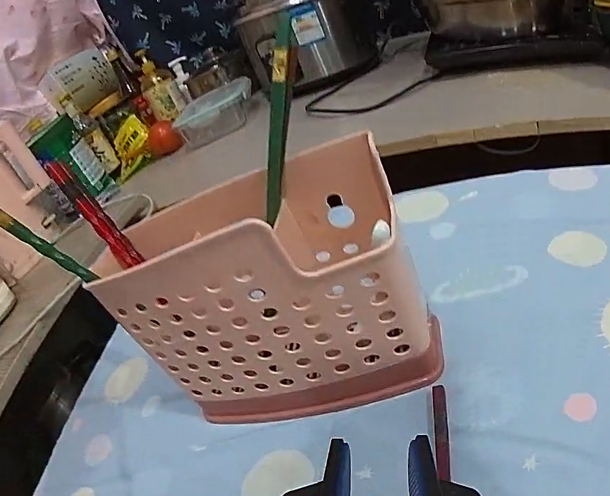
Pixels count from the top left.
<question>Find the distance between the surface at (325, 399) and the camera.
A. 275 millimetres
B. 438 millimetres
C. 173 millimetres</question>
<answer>A</answer>
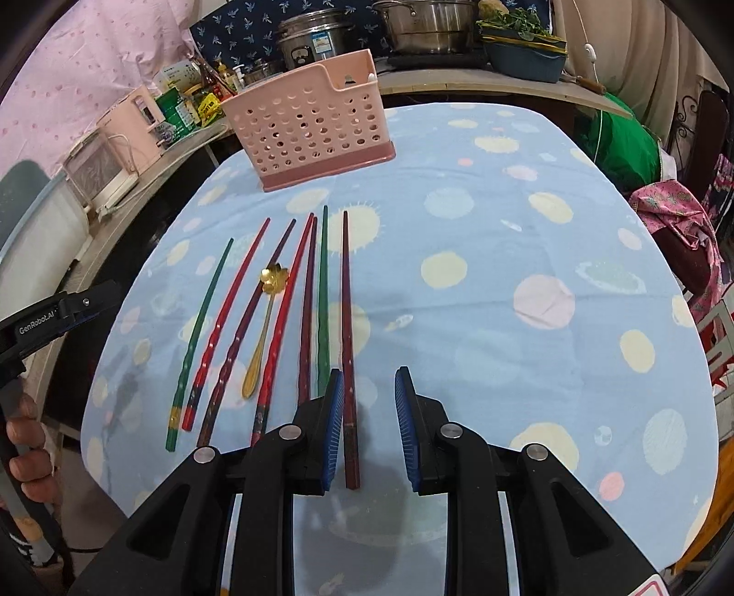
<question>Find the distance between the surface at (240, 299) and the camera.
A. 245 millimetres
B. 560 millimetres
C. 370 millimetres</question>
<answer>A</answer>
